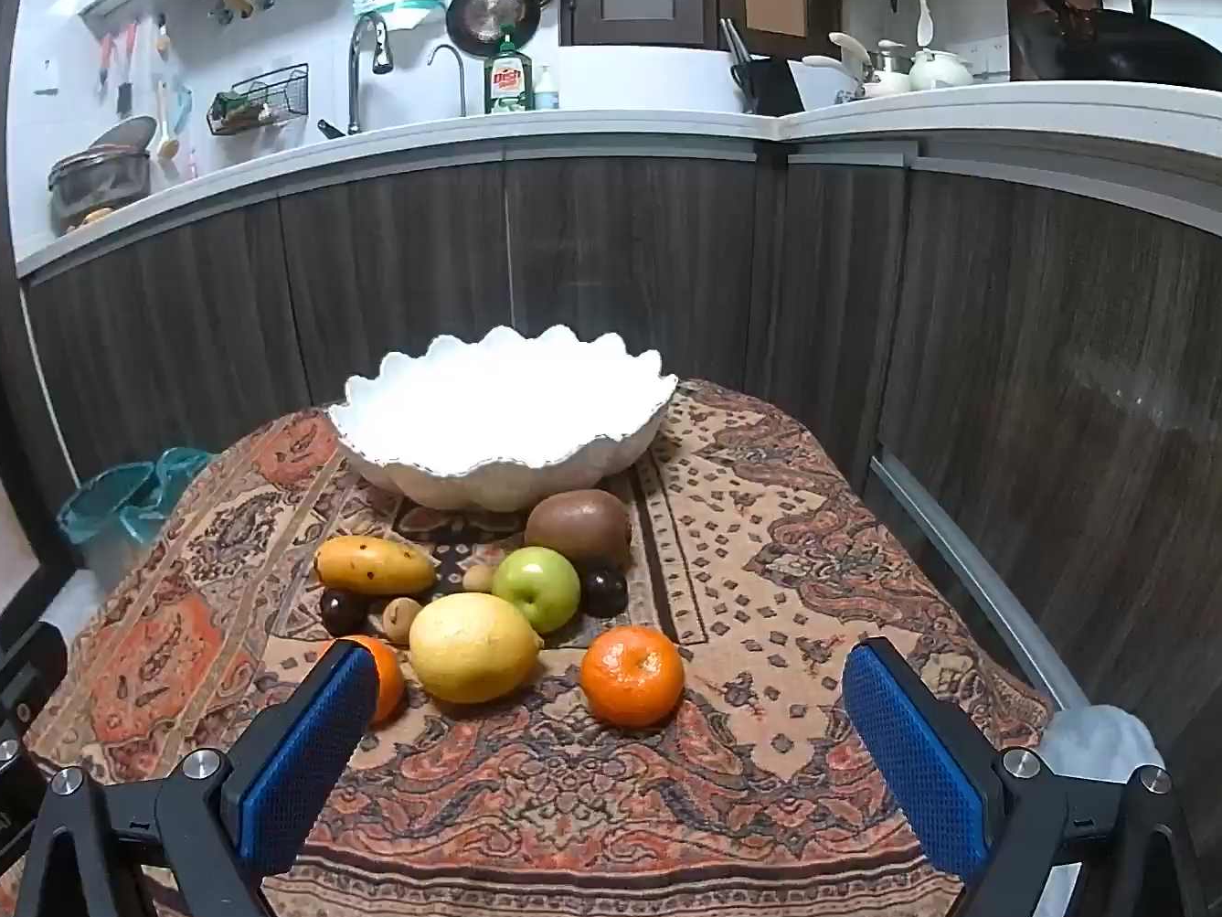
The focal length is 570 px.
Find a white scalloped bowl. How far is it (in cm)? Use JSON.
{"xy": [497, 423], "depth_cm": 51.6}
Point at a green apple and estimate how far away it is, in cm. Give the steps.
Position in the image: (537, 581)
Opposite edges: (506, 557), (574, 614)
Apparent size = √((574 - 506)² + (614 - 557)²) = 89 px
Real size ≈ 4.6 cm
Distance from the camera = focal length · real size / apparent size = 570 · 4.6 / 89 = 29.5 cm
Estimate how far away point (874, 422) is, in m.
0.594
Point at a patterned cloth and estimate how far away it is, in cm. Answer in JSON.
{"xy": [517, 865], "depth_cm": 18.3}
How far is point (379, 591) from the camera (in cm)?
30.5
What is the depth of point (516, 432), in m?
0.504
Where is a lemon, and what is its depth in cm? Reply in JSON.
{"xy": [472, 646], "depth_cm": 23.7}
